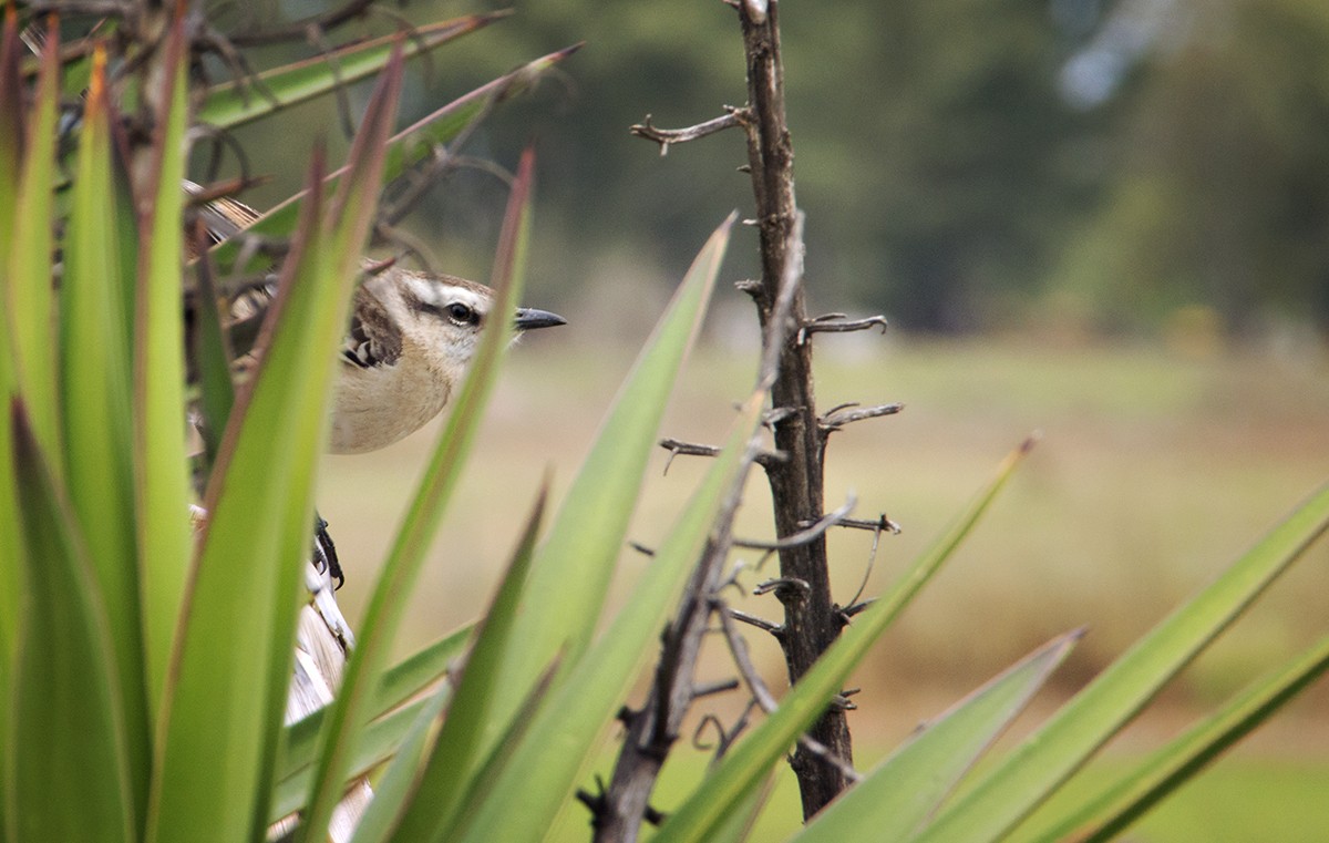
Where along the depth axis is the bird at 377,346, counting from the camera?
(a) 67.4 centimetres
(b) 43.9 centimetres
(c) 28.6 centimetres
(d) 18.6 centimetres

(b)

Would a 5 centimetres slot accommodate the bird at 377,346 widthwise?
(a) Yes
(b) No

(b)

